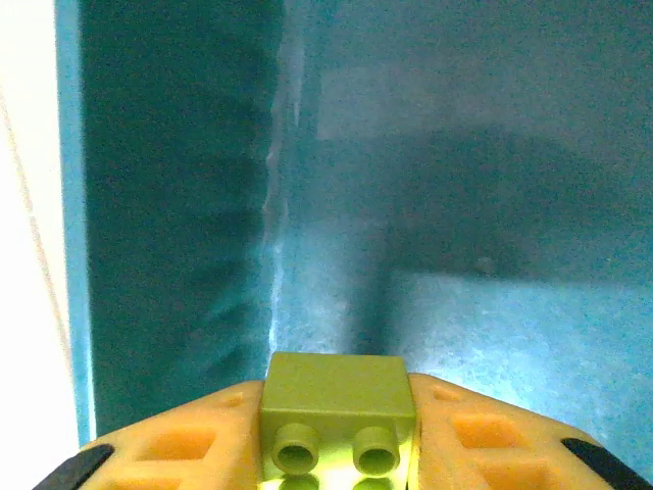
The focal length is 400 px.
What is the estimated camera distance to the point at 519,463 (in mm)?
58

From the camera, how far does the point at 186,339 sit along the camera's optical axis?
0.349 feet

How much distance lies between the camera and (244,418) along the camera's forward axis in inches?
2.81

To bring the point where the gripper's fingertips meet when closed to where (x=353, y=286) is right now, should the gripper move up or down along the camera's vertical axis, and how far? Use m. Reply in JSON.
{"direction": "up", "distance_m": 0.022}

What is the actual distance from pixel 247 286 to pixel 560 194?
96 mm

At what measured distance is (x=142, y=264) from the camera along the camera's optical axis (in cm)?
8.8

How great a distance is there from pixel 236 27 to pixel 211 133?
28 mm

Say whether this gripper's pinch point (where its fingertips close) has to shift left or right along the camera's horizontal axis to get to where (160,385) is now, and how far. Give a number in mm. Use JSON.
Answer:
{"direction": "left", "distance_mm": 44}

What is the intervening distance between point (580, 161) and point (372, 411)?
83 millimetres

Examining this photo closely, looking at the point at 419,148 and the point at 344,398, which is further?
the point at 419,148

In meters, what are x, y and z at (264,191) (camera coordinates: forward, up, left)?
(0.125, 0.017, 0.020)

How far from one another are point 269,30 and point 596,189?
3.91 inches

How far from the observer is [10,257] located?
170mm

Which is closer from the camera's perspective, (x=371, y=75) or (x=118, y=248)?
(x=118, y=248)

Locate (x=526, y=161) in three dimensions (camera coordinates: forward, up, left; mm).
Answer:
(107, 22, -53)

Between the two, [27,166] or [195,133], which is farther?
[27,166]

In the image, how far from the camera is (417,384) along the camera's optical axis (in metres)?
0.085

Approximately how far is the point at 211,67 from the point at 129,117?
0.092ft

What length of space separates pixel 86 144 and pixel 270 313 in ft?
0.268

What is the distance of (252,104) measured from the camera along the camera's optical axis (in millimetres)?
115

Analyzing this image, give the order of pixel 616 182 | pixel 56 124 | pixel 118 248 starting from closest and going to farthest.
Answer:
pixel 118 248
pixel 616 182
pixel 56 124

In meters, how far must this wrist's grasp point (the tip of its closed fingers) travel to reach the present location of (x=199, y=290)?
0.046

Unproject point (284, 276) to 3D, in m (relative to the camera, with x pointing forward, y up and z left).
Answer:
(0.134, -0.011, 0.015)

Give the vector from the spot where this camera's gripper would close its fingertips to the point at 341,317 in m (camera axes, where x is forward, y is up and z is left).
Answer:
(0.038, 0.012, -0.003)

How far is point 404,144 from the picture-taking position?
0.376ft

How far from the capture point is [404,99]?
0.112 metres

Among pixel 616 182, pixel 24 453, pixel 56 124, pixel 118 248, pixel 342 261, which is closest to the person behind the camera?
pixel 118 248
